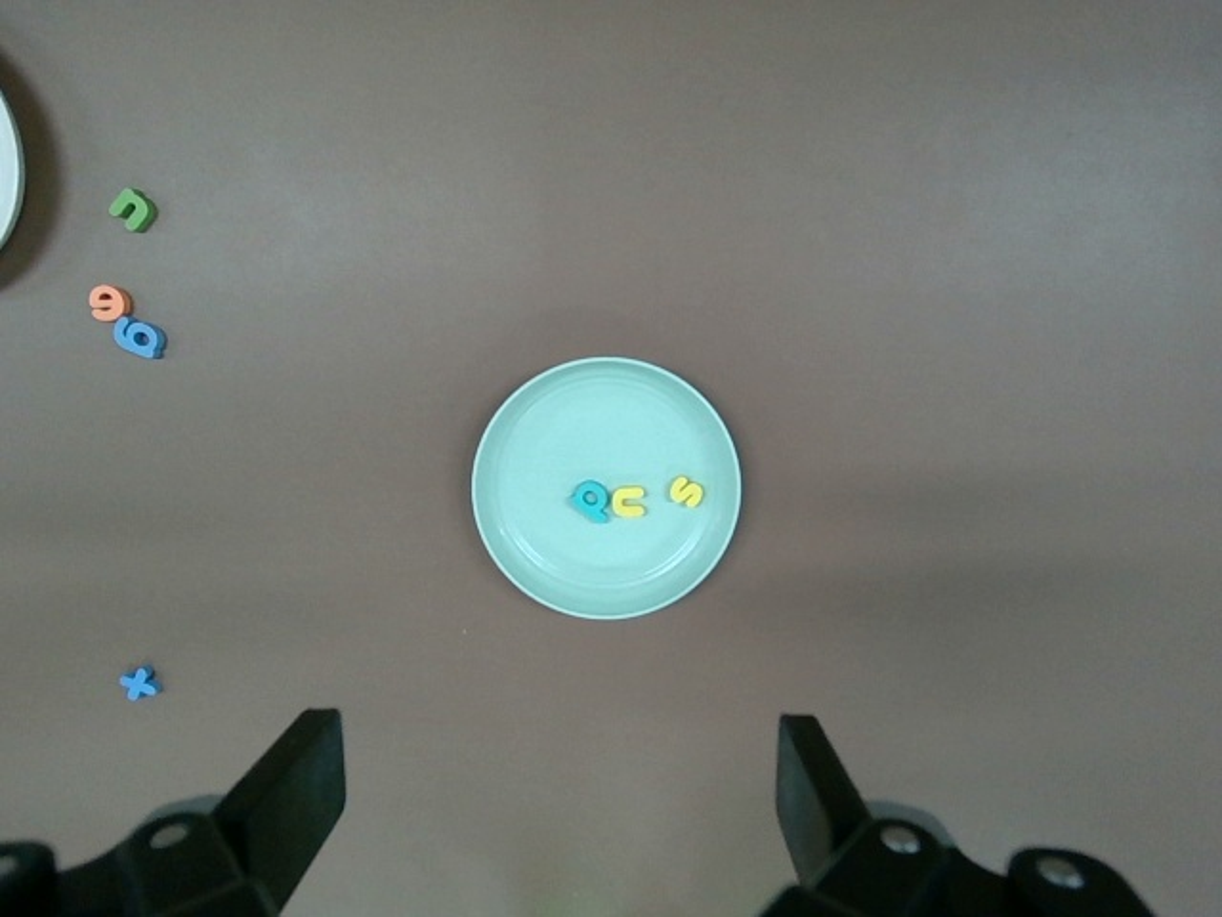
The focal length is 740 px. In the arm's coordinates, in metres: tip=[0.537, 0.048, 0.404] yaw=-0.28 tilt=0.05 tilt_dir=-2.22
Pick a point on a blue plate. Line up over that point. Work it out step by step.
Blue plate: at (600, 430)
Where the gripper would land: (605, 454)
Offset right in the image ≈ -0.003 m
Offset up in the image ≈ 0.018 m
Image right, in the arm's axes = (cos(yaw), sin(yaw)) = (cos(-0.28), sin(-0.28)) = (0.961, -0.276)
Image up, in the arm's axes = (-sin(yaw), cos(yaw)) = (0.276, 0.961)
Move = offset right × image right + offset up × image up = -0.003 × (0.961, -0.276) + 0.018 × (0.276, 0.961) = (0.002, 0.018) m
Target = tip + move = (0.537, 0.048) + (0.002, 0.018) = (0.539, 0.066) m
Distance to move = √(0.002² + 0.018²) = 0.018 m
Lined up before moving (within 0.02 m)? 0.018 < 0.02, so yes
